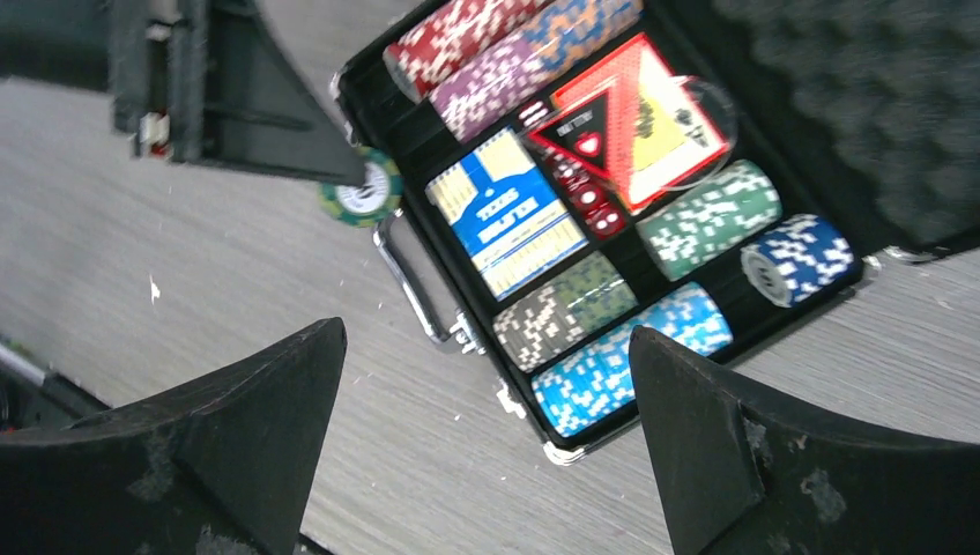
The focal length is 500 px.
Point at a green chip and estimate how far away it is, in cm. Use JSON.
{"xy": [358, 207], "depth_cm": 25.4}
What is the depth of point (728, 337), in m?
0.27
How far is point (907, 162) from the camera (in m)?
0.23
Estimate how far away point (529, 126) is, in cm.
30.6
